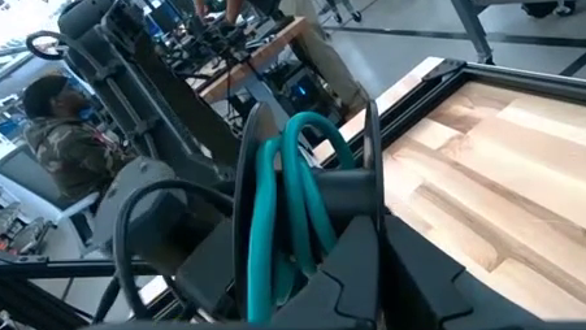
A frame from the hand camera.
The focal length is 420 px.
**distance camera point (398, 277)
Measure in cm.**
Roughly 7.8 cm.

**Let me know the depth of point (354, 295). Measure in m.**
0.065 m from the camera.

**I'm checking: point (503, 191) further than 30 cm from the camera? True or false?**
True

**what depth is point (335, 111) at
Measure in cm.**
264.2 cm, roughly.

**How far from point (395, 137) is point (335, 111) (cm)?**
Approximately 199.5 cm.

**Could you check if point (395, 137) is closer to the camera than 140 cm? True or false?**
True

